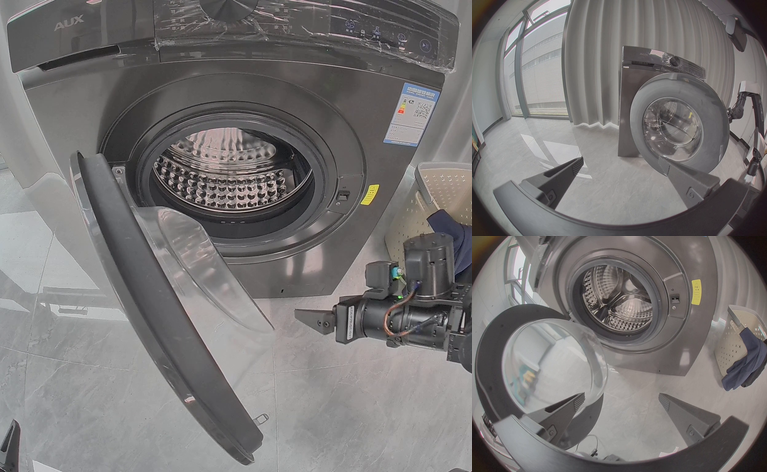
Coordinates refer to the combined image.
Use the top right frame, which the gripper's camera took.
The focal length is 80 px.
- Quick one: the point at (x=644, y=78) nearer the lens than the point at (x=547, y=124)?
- yes
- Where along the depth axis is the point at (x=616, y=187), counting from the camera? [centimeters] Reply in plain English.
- 46.3 cm from the camera.
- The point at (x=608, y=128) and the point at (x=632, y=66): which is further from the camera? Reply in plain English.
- I think the point at (x=608, y=128).
